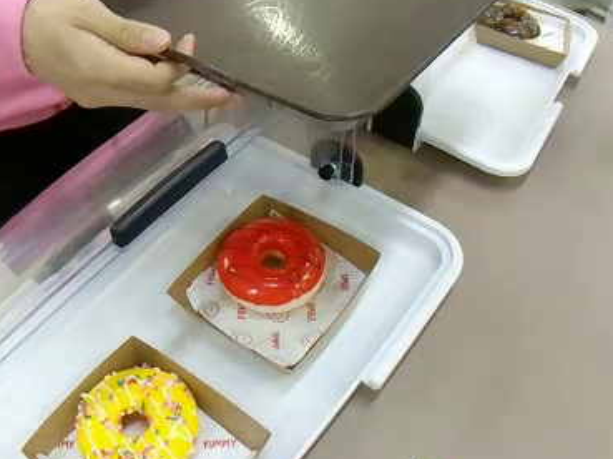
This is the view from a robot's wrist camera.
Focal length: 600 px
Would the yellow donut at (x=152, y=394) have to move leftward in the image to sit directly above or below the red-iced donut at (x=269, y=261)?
no
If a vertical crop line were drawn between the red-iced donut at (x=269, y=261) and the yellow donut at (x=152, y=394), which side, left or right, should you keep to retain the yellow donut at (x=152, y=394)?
left
